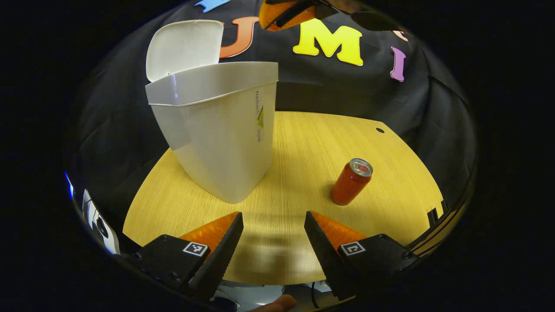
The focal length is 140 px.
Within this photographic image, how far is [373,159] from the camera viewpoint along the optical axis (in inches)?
15.95

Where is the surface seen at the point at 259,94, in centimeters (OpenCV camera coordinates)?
(-2.6, -11.1, 19.0)

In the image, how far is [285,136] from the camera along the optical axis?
494 millimetres

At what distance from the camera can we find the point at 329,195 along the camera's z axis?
301mm

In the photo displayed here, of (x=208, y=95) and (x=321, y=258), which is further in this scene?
(x=208, y=95)

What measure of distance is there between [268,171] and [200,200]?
191 mm

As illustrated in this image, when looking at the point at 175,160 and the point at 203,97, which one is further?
the point at 175,160

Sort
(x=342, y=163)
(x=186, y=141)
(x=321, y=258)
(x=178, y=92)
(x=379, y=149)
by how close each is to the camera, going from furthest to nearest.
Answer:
(x=379, y=149) > (x=342, y=163) > (x=186, y=141) > (x=178, y=92) > (x=321, y=258)

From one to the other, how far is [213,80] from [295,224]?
293mm

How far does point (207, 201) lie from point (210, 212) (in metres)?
0.033

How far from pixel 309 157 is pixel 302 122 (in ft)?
0.845

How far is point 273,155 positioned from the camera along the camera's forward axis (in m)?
0.410

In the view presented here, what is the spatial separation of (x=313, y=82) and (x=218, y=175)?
60.1 cm

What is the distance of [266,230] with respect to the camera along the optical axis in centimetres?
23.4

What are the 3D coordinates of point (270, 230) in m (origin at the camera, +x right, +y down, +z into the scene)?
(-0.011, 0.158, 0.235)

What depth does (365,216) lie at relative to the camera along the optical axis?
0.248 metres

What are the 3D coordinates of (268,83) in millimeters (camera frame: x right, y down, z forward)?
(-13, -140, 199)

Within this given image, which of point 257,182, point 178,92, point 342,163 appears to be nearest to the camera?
point 178,92

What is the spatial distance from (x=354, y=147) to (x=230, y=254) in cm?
52.0

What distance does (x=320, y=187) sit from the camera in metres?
0.321

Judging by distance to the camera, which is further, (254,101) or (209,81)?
(254,101)

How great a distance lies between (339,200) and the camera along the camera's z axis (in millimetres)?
270

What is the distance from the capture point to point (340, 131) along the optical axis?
1.779ft
